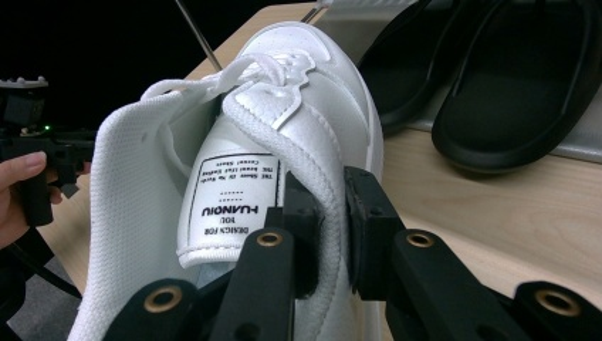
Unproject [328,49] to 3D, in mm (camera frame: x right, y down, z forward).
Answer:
(17, -75, 191)

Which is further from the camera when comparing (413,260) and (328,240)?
(328,240)

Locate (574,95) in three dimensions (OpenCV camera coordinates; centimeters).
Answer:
(20.2, -5.5, 22.6)

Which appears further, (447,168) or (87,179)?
(87,179)

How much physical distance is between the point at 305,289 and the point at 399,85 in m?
0.271

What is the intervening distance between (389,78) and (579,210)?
19.1 cm

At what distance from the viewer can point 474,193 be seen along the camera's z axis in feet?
0.816

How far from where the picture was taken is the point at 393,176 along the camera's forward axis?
28.6 cm

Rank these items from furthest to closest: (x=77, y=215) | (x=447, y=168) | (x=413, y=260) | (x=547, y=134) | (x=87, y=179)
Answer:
(x=87, y=179)
(x=77, y=215)
(x=447, y=168)
(x=547, y=134)
(x=413, y=260)

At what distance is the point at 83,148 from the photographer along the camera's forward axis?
326 millimetres

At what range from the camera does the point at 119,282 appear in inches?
3.53

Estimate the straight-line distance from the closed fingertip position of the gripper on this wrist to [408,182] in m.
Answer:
0.187

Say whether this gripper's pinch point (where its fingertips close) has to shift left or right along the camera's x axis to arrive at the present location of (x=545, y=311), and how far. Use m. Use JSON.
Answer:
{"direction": "right", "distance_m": 0.033}

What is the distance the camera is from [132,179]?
0.098 m

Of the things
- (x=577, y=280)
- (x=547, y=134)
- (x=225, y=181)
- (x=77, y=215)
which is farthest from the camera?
(x=77, y=215)

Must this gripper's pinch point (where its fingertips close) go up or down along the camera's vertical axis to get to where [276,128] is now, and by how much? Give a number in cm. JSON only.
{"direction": "up", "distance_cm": 1.9}

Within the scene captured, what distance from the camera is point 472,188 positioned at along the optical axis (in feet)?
0.830

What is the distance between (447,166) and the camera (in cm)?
27.4

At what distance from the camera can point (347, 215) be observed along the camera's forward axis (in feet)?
0.292

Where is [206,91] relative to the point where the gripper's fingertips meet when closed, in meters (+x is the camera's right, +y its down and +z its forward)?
(-0.051, -0.042, 0.025)

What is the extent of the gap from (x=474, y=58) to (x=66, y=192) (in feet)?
1.886

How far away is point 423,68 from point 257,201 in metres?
0.275

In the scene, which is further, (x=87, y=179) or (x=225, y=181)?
(x=87, y=179)

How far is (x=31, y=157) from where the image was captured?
0.978 ft

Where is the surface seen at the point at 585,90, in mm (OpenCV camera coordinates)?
(214, -60, 230)

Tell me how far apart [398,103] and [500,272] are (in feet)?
0.528

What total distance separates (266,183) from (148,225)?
0.042 metres
